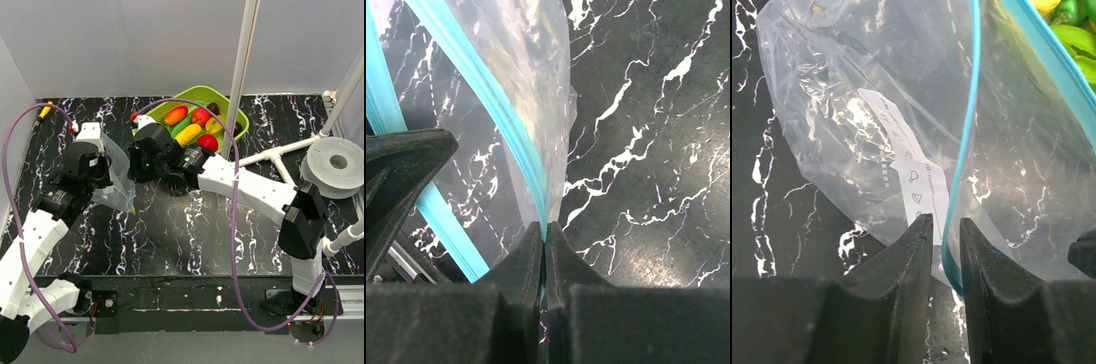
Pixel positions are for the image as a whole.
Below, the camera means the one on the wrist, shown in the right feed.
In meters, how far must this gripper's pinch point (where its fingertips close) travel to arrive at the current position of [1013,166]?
0.23

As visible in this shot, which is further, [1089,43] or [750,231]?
[750,231]

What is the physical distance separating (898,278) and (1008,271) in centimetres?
2.8

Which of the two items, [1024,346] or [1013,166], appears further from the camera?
[1013,166]

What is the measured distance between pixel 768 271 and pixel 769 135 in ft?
0.48

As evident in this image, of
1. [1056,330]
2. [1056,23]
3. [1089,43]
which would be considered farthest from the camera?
[1056,23]

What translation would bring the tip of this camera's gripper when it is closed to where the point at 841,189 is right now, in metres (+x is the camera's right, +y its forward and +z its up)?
(-0.091, 0.217, 0.010)

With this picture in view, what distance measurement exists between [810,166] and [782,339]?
14.02 inches

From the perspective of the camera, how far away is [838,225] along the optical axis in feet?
1.19

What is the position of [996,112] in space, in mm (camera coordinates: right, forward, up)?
(91, 352, 76)

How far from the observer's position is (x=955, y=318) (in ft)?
1.11

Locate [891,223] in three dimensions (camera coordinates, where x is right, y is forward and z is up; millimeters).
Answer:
(-23, 355, -45)

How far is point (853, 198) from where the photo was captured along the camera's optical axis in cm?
36.3

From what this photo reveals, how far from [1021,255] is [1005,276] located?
0.28 metres

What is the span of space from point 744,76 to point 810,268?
228 mm

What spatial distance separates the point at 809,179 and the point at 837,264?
0.10 metres

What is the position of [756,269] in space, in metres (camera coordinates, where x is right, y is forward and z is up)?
(-0.164, 0.362, -0.092)

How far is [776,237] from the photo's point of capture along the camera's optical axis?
14.37 inches

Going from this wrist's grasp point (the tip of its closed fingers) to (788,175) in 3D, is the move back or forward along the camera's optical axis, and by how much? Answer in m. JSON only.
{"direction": "forward", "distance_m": 0.225}

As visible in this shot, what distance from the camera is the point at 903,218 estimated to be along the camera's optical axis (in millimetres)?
353

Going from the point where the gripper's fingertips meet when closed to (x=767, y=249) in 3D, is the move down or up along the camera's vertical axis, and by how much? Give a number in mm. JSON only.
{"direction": "down", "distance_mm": 52}

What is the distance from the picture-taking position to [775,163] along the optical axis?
14.80 inches

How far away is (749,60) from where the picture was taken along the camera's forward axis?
39.4cm

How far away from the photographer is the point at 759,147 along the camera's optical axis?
0.38 meters

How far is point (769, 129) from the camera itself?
382 millimetres

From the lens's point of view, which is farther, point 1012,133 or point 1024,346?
point 1012,133

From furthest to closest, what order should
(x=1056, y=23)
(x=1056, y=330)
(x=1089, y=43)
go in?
(x=1056, y=23)
(x=1089, y=43)
(x=1056, y=330)
